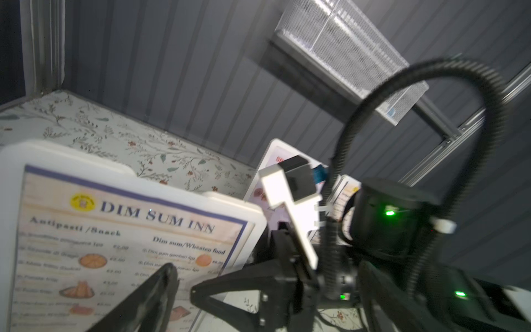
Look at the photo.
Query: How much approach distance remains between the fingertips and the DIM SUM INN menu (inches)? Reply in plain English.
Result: Approximately 1.4 in.
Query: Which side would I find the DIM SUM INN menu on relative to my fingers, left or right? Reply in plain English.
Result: Going by the photo, left.
